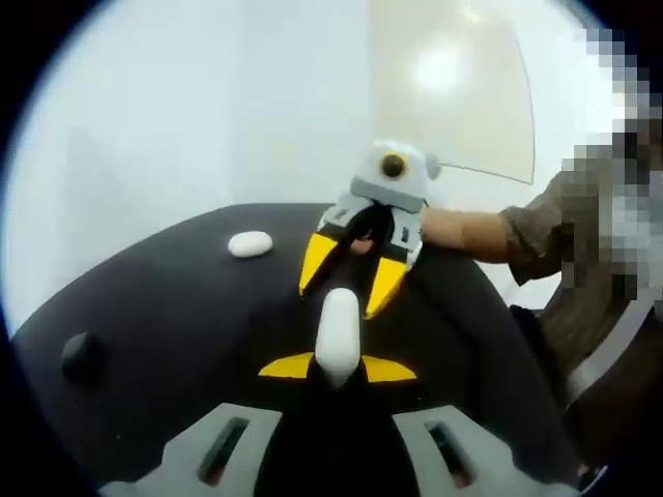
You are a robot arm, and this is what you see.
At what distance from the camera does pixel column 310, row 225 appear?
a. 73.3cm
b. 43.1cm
b. 43.1cm
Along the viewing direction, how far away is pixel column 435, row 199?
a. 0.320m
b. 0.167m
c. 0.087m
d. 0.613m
d. 0.613m
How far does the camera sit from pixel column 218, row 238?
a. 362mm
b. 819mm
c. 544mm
a. 362mm
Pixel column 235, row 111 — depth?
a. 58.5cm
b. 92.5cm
a. 58.5cm
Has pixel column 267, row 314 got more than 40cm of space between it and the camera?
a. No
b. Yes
a. No
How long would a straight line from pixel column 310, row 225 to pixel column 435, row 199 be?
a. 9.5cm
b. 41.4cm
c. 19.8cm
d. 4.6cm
b. 41.4cm
